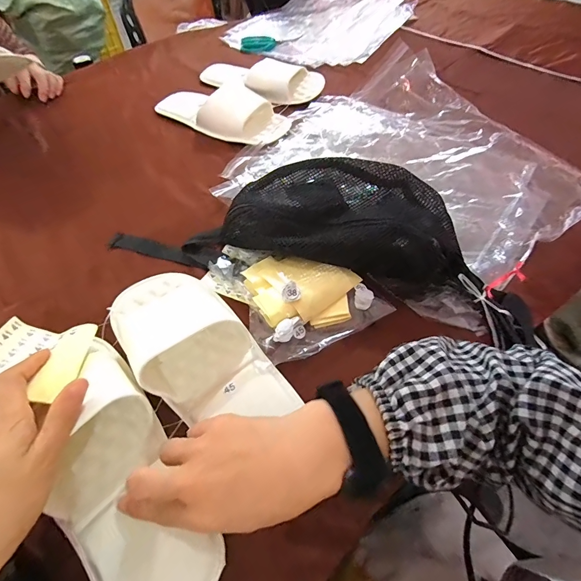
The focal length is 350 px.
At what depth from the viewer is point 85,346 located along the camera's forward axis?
0.33m

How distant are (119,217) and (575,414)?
0.53 meters

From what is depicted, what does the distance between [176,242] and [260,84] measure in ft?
1.24

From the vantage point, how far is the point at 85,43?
1731 millimetres

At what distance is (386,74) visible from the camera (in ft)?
1.70

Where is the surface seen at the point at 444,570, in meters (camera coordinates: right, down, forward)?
(0.144, 0.260, 0.348)

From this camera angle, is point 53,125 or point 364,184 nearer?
point 364,184

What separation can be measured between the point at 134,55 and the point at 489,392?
928mm

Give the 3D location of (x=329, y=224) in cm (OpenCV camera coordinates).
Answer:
(4.5, -7.8, 40.0)

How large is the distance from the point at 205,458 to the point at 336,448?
0.09m

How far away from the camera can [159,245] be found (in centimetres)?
44.5

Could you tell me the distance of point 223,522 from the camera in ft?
0.77

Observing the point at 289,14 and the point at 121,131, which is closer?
the point at 121,131

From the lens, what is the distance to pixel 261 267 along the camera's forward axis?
400 millimetres

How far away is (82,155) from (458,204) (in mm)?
593

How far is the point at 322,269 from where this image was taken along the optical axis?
1.283 ft

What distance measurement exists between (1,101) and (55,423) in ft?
2.44

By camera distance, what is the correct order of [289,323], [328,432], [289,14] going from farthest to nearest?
1. [289,14]
2. [289,323]
3. [328,432]

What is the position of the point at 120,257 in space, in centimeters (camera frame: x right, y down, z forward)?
(-21.3, -4.2, 43.2)

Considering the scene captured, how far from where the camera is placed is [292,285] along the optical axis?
367 millimetres

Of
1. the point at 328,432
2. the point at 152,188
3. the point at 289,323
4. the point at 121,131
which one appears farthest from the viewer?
the point at 121,131

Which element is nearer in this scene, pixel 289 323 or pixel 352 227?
pixel 289 323

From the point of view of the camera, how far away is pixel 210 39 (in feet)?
2.73
